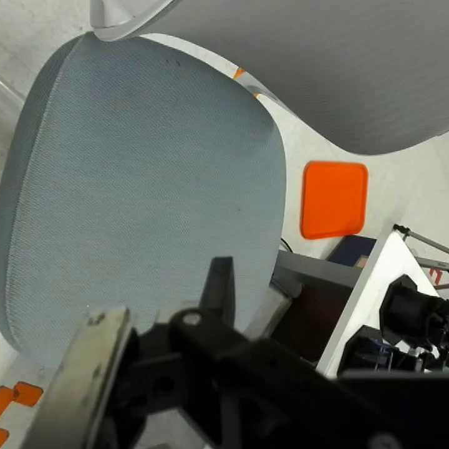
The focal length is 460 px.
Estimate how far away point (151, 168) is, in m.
0.641
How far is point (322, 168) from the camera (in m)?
1.759
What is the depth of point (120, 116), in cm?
60.2
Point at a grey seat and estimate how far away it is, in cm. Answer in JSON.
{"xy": [143, 184], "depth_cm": 63.6}
